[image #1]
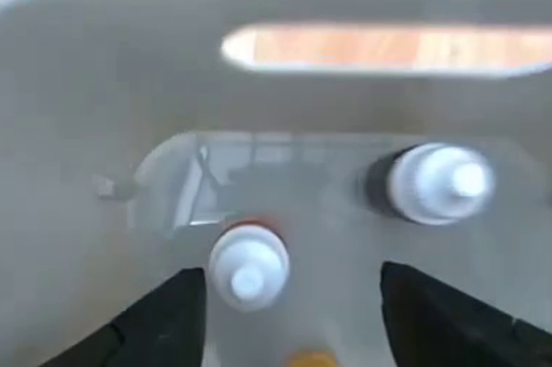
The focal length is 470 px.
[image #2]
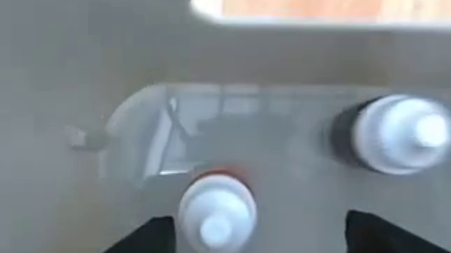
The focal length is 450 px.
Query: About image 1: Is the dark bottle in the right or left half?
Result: right
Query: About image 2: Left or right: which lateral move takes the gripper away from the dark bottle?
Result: left
